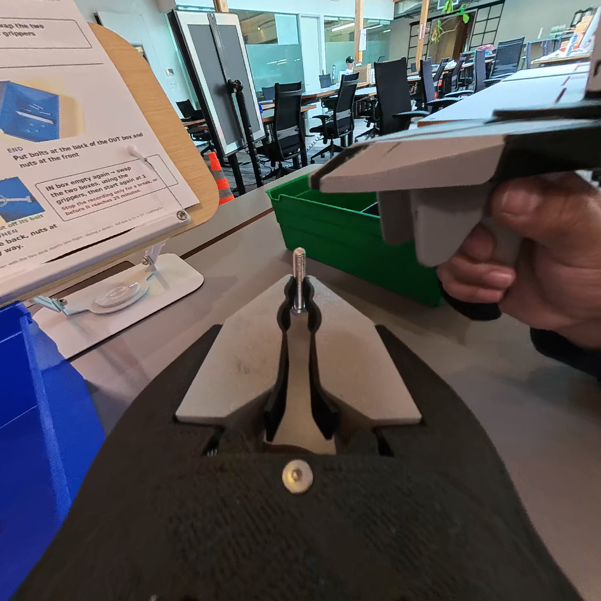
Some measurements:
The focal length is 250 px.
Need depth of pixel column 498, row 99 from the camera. about 65.6in
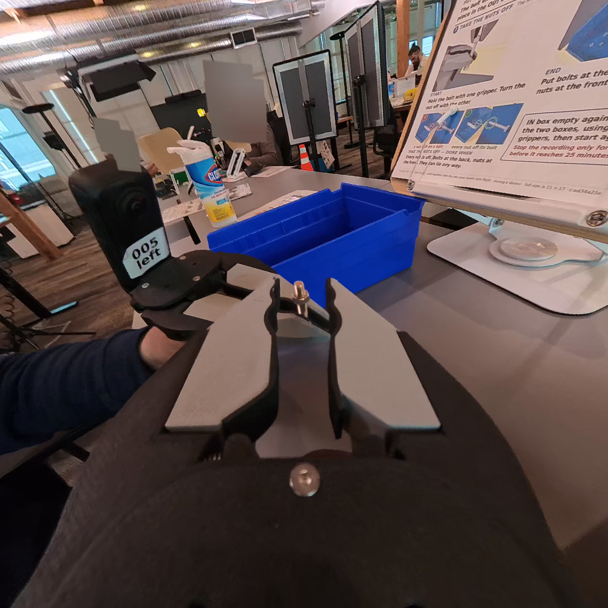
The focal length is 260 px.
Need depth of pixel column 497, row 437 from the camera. about 2.4in
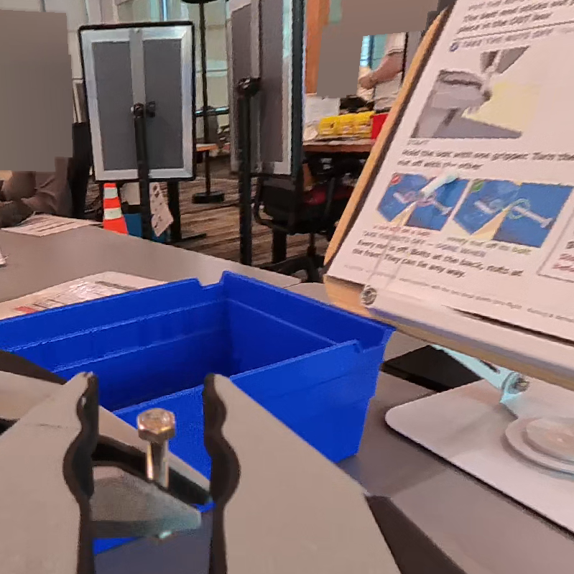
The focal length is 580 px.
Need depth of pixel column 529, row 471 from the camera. about 16.9in
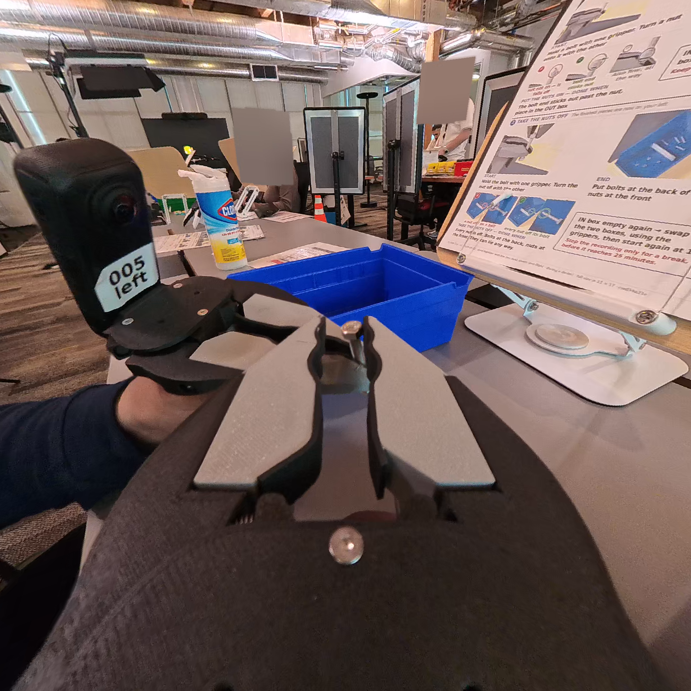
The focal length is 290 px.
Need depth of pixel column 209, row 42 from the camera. about 192.5in
